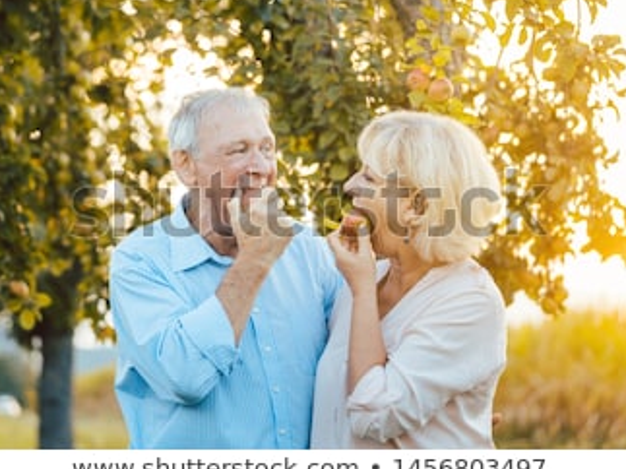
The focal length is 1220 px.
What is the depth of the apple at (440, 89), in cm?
340.8
